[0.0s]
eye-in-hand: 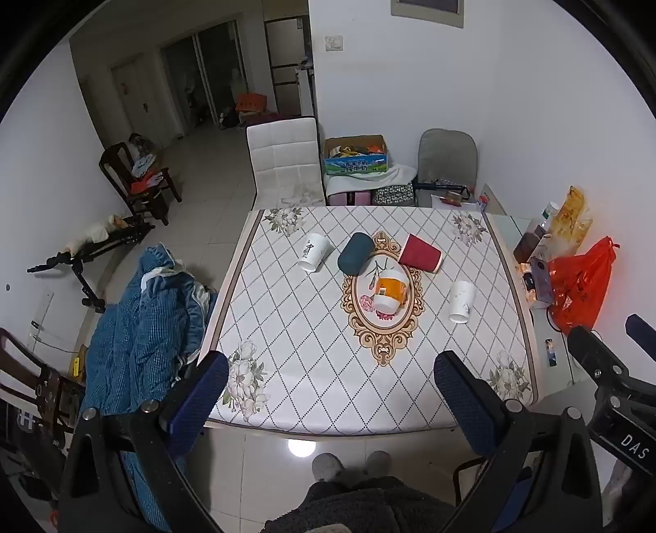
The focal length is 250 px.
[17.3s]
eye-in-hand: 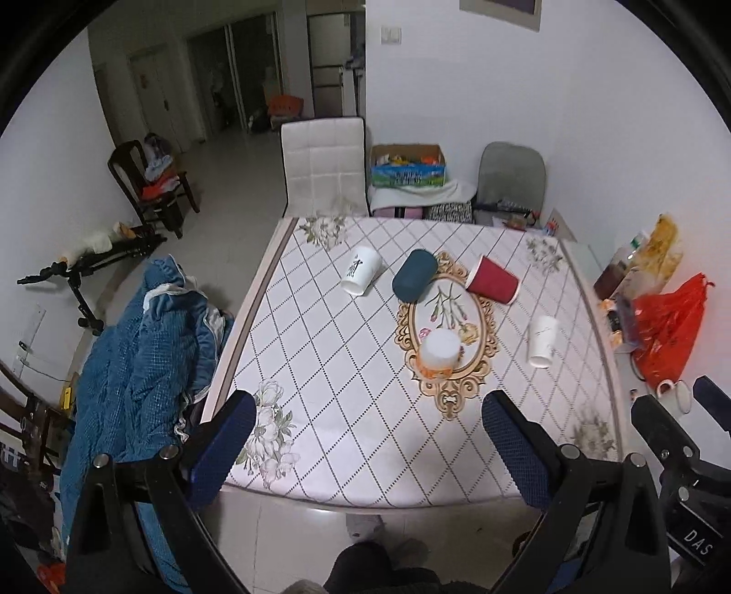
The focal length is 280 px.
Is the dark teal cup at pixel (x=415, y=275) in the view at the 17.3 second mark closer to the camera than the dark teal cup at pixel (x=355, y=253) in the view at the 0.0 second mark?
yes
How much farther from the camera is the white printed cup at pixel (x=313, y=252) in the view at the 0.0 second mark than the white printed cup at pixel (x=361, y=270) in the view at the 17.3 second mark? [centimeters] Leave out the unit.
9.1
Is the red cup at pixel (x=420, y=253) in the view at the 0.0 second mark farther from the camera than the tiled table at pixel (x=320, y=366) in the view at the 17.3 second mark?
yes
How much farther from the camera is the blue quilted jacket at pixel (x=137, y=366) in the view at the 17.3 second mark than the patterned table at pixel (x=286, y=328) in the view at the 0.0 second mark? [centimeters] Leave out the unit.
12.9
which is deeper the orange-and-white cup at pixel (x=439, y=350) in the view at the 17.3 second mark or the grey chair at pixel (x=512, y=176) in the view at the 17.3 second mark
grey chair
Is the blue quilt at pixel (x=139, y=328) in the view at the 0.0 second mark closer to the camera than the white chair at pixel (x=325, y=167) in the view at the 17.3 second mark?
yes
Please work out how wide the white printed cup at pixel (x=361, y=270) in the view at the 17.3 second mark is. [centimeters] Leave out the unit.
6.5
